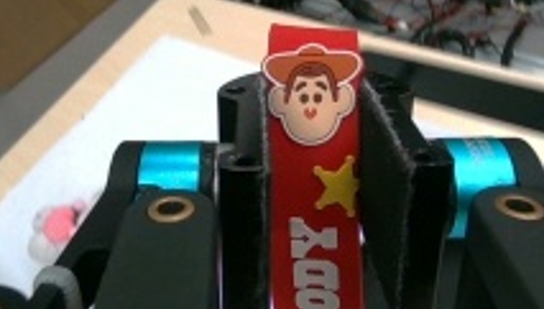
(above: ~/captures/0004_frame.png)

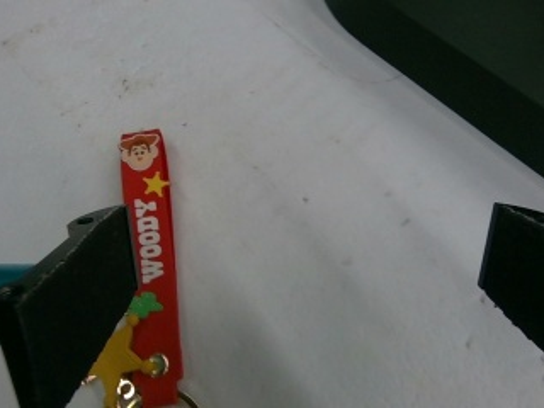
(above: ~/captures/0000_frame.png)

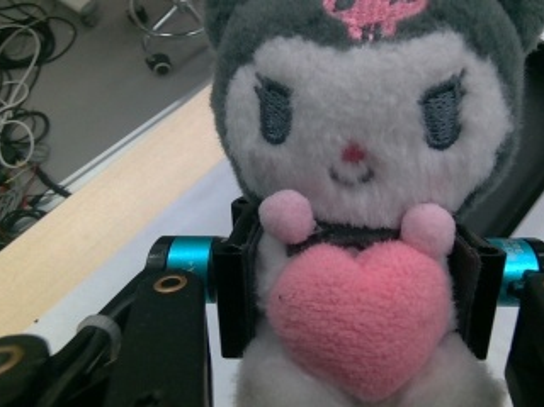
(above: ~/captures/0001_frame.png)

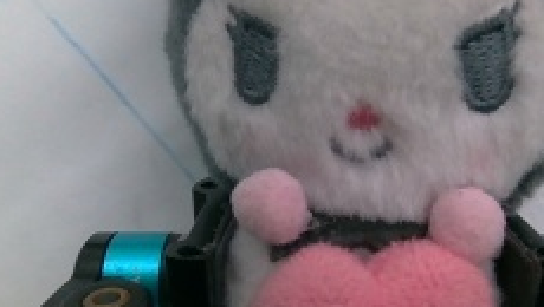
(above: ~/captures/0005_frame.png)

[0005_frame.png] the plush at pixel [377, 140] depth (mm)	62
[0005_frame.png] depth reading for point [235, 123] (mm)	66
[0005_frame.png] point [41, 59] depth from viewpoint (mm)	133
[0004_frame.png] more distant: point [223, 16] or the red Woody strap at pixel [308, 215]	point [223, 16]
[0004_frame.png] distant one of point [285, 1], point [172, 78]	point [285, 1]
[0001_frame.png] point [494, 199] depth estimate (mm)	286
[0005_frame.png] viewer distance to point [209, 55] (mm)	66
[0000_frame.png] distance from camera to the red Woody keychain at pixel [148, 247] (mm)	142
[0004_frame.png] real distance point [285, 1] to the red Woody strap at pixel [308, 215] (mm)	1510
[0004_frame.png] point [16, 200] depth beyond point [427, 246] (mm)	470
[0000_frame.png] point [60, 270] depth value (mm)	65
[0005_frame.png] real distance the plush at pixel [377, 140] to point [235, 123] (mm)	18
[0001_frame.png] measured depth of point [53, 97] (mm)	1186
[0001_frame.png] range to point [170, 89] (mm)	1143
